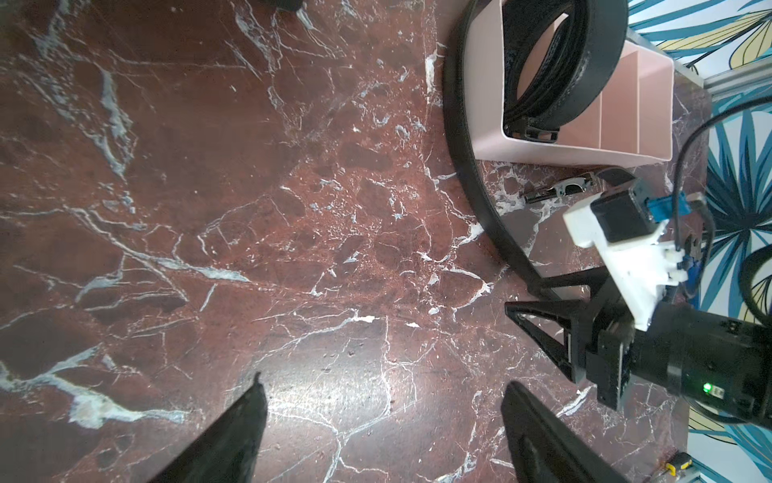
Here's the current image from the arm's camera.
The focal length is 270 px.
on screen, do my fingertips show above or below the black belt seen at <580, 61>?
below
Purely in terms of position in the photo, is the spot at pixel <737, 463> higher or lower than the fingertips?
lower
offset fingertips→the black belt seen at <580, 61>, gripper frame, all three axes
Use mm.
right 131; up 106; forward 150
